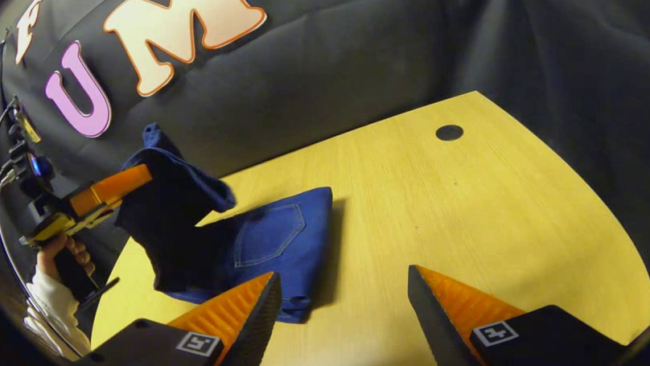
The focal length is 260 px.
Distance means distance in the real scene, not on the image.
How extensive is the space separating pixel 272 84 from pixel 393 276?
1.628 ft

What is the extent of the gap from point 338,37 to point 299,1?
12.6cm

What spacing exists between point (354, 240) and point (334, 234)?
0.04 metres

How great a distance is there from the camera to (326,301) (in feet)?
1.04

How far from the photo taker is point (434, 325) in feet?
0.30

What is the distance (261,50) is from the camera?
0.48m

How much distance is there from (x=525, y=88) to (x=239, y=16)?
2.484 feet

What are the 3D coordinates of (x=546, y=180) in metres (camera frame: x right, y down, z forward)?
(0.330, 0.004, 0.283)

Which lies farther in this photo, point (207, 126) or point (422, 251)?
point (207, 126)

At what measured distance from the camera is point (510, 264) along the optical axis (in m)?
0.24

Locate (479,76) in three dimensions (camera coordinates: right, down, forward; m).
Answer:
(0.390, -0.303, 0.520)

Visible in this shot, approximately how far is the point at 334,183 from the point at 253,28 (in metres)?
0.41

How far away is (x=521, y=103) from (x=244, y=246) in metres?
0.79

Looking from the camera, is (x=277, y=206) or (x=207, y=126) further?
(x=207, y=126)

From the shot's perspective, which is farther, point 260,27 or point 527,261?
point 260,27

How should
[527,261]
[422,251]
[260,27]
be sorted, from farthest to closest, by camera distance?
[260,27], [422,251], [527,261]

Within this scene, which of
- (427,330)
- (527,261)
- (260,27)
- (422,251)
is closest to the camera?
(427,330)

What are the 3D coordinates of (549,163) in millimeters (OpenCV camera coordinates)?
(357, -26, 297)

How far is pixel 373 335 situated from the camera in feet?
0.83

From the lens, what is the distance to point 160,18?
0.39 metres

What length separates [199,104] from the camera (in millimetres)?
559

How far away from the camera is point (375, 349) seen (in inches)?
9.29

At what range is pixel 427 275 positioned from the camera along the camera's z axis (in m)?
0.13
